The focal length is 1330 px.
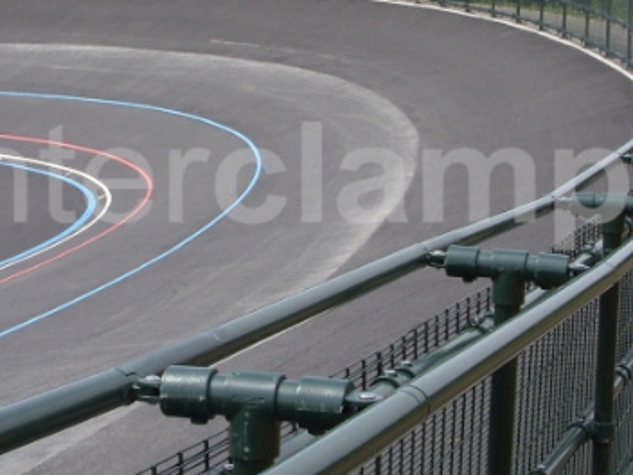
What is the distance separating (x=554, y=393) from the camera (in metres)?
4.33

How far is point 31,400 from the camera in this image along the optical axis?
1.98 m

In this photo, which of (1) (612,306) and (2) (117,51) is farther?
(2) (117,51)

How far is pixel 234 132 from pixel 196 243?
998cm

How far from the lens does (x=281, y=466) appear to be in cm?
166

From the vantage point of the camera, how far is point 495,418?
3.30m

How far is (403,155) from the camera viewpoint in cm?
2596

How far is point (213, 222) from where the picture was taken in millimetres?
23032

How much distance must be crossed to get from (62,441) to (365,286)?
883 cm

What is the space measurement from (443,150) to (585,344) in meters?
20.9

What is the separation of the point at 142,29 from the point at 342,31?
7.94 m

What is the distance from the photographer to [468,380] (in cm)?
235

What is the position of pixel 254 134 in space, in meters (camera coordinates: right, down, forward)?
(-1.43, -2.38, 30.45)

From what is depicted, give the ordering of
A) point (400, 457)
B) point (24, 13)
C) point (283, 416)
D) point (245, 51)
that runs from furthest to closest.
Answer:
1. point (24, 13)
2. point (245, 51)
3. point (400, 457)
4. point (283, 416)

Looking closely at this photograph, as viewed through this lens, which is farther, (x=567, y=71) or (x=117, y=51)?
(x=117, y=51)

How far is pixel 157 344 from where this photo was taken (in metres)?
15.2

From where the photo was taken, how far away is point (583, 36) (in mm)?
25913

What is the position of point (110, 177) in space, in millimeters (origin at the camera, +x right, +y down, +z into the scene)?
(-4551, -1328, 29072)

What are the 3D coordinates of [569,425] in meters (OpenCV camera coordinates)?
(0.84, 0.63, 4.59)

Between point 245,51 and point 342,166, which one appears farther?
point 245,51

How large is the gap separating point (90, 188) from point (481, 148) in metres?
8.67

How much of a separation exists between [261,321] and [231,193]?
75.5 ft

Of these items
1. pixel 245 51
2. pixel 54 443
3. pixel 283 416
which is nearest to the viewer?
pixel 283 416
